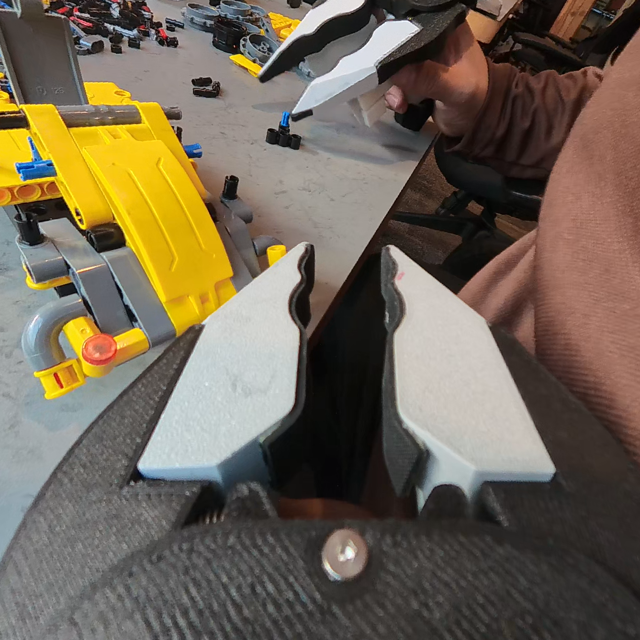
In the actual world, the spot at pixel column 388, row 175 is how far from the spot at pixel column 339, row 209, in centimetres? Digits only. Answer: 7.3
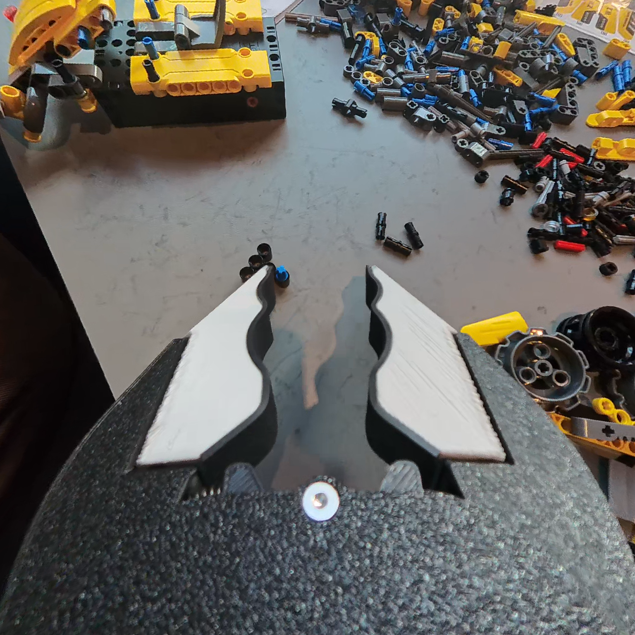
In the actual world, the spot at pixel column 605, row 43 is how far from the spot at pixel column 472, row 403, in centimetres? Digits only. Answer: 35.1
